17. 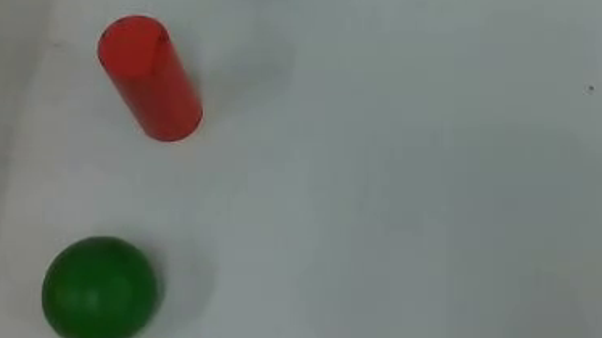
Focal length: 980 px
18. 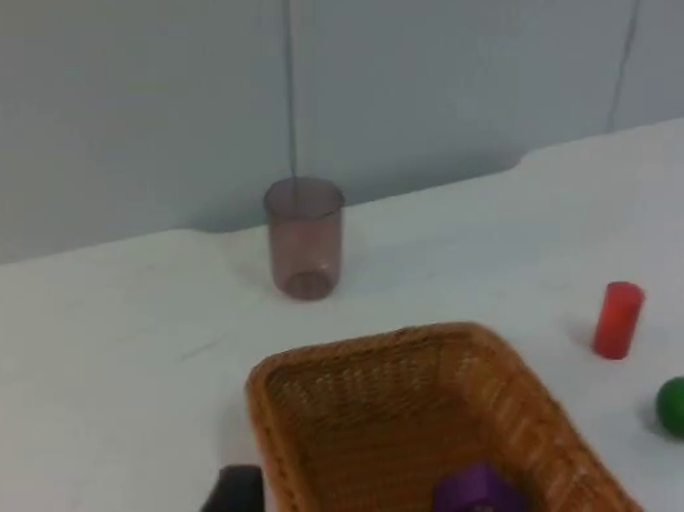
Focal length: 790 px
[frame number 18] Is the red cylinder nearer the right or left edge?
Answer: right
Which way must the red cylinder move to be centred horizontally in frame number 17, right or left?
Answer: right
